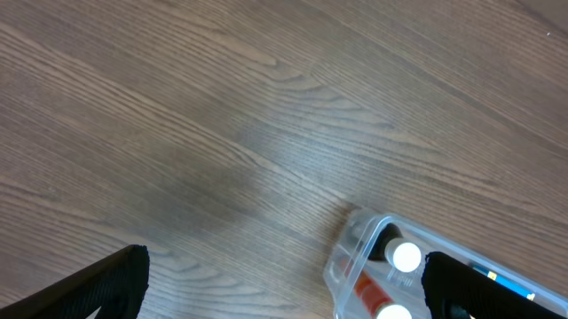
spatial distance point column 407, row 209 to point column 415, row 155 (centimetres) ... 7.8
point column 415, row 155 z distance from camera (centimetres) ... 40.7
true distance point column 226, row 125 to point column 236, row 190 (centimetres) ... 8.6
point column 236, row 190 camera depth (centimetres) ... 37.5
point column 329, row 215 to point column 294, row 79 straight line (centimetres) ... 19.0
